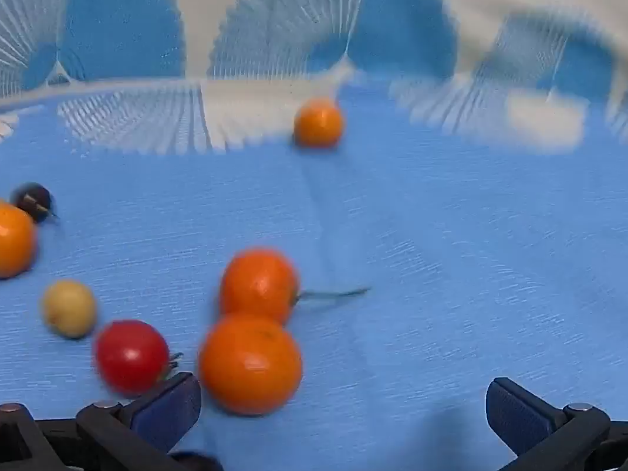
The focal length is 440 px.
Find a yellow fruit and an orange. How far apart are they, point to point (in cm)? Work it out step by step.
Yellow fruit: at (69, 304), depth ≈ 16.2 cm
Orange: at (248, 360), depth ≈ 14.2 cm
Gap across the image ≈ 8.7 cm
Depth gap = 16.2 - 14.2 = 2.0 cm
Distance = sqrt(gap across the image^2 + depth gap^2) = sqrt(8.7^2 + 2.0^2) = 8.9 cm
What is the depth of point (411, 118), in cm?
37.4
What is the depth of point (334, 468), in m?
0.145
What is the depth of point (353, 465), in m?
0.147
